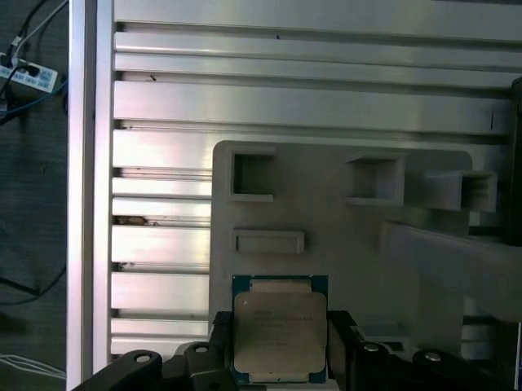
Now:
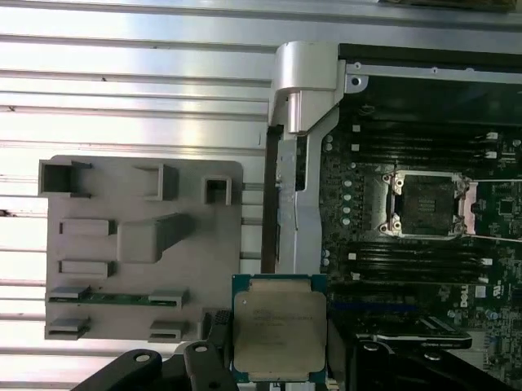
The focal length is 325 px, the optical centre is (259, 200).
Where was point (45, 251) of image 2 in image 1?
[206, 273]
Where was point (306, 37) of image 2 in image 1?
out of view
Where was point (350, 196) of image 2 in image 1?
out of view
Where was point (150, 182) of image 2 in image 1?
[356, 178]
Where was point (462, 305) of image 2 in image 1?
out of view
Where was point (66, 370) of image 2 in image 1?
out of view
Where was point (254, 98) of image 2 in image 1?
[488, 66]
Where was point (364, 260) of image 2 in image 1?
out of view
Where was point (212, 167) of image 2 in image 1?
[434, 159]
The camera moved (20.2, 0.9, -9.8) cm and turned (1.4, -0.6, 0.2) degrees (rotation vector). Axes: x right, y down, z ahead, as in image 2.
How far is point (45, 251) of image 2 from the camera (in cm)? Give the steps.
Same point in image 1: (206, 273)
Lens distortion: small
Corrected for the turn = (206, 273) rotated by (-1.4, 0.6, -0.2) degrees = (209, 281)
Shift in x = 209 - 45 = 164 px
Pixels from centre = 209 - 259 = -50 px
Depth = (focal length * move right - pixels from centre * move ahead) / shift = (325 * 20.2 - (-50) * (-9.8)) / 164 = (6565 - 490) / 164 = 6075 / 164 = 37.0 cm
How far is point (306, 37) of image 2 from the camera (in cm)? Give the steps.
Same point in image 1: out of view, so can't triangulate
Depth ~ 36.8 cm
